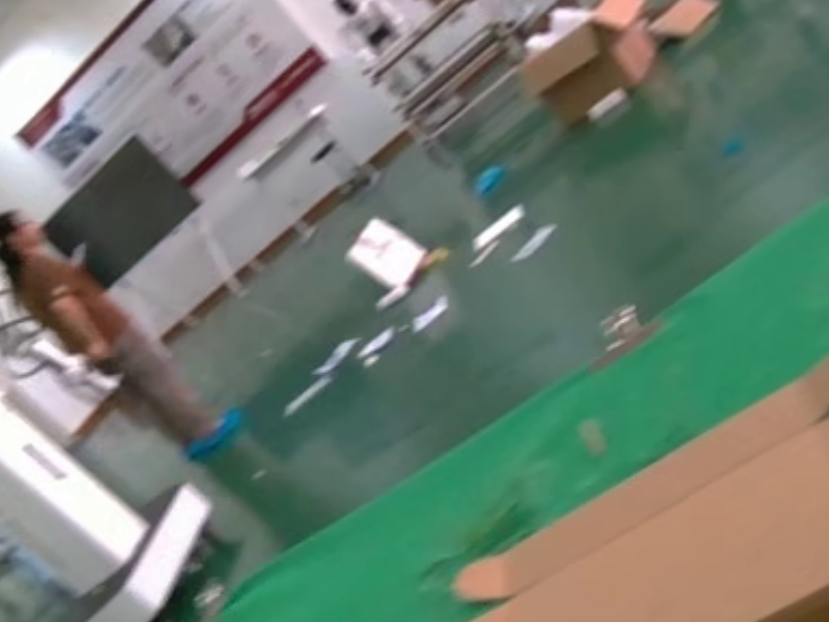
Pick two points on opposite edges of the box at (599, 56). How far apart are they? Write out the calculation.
Real size ≈ 62.6 cm
Endpoints: (544, 101), (643, 22)
Size in the image = √((643 − 544)² + (101 − 22)²) = 127 px
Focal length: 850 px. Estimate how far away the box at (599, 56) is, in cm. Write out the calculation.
Depth = focal length × real size ÷ size in the image = 850 × 62.6 ÷ 127 = 419.0 cm
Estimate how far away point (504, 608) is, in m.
0.56
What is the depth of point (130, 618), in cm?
280.8
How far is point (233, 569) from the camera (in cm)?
311.4
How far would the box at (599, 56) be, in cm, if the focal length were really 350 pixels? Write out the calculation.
Depth = focal length × real size ÷ size in the image = 350 × 62.6 ÷ 127 = 172.5 cm
